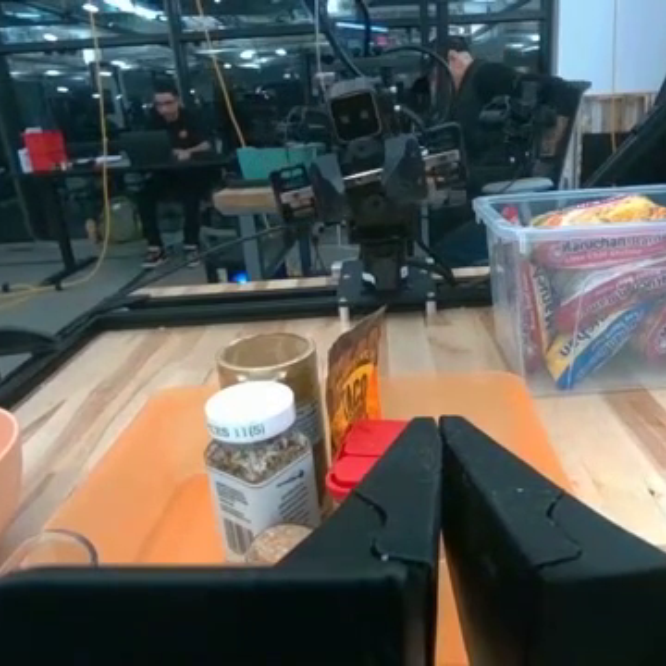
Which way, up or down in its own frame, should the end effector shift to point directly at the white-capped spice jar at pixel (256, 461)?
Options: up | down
down
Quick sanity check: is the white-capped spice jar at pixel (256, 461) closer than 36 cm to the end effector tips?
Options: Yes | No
Yes
